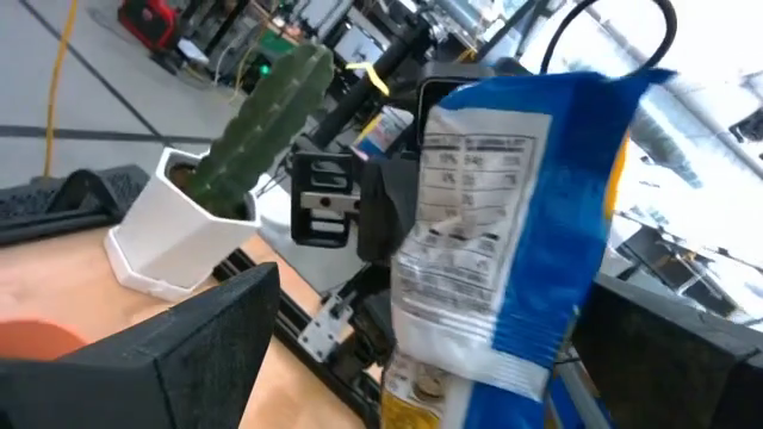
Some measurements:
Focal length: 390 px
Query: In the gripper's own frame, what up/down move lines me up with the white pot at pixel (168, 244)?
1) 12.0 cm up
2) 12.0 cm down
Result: 2
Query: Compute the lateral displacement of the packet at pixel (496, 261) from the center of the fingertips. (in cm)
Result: 1.4 cm to the right.
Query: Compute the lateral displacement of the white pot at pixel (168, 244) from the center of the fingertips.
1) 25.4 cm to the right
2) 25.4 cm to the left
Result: 2
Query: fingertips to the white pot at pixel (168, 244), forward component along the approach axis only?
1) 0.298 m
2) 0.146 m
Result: 1
